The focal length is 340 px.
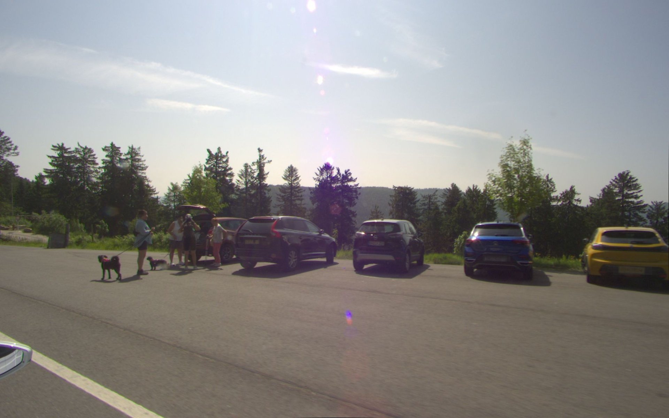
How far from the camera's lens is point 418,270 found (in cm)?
1119

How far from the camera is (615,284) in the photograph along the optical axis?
29.0 feet

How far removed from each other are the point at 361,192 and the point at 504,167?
61.7 m

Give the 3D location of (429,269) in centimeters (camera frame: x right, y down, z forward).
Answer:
(315, 174, 1141)

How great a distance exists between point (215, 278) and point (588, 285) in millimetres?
9551

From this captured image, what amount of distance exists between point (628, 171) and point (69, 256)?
89025 mm

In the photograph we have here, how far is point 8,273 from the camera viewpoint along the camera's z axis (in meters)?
9.44

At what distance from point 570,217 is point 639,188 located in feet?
42.1

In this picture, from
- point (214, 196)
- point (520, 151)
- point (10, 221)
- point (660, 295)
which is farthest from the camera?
point (10, 221)

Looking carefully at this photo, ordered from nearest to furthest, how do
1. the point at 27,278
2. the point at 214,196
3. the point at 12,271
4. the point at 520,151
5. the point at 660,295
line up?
the point at 660,295, the point at 27,278, the point at 12,271, the point at 520,151, the point at 214,196

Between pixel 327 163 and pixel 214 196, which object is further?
pixel 327 163

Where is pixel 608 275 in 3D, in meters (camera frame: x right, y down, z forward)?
(6.61, 1.40, 8.26)

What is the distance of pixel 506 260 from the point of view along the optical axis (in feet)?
29.5

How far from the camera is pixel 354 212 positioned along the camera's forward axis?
247 ft

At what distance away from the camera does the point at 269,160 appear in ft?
254

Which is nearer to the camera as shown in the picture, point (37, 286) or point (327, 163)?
point (37, 286)

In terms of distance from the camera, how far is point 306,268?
1114 cm

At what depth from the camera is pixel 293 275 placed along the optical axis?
9.65 m

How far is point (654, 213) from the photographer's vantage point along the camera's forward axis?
6789 cm

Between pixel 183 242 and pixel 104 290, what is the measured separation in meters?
3.40

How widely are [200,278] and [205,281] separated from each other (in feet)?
1.98

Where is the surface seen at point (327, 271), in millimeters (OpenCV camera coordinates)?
(-223, 1679, 10666)
